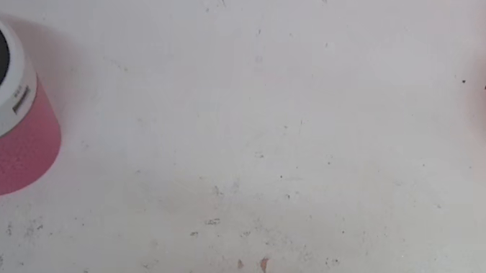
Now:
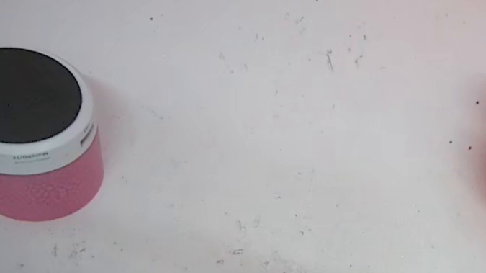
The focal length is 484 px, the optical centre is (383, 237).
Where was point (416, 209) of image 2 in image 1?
[421, 163]
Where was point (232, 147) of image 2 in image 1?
[208, 100]
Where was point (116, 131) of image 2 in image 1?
[73, 89]
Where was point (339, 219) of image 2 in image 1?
[331, 178]
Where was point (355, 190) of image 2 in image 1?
[350, 144]
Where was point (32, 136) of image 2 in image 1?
out of view
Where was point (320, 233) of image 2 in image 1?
[309, 195]
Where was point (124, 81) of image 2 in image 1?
[84, 27]
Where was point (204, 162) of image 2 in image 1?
[175, 119]
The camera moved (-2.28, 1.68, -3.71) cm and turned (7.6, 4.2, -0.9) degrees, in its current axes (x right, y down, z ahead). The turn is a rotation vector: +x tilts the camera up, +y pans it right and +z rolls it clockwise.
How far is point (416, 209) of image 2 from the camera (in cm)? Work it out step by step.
In image 1: (421, 163)
Lens distortion: small, but non-square pixels can throw off triangulation
Depth by eye ≈ 36.1 cm
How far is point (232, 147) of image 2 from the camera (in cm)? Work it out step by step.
In image 1: (208, 100)
Lens distortion: small, but non-square pixels can throw off triangulation
Depth by eye ≈ 32.3 cm
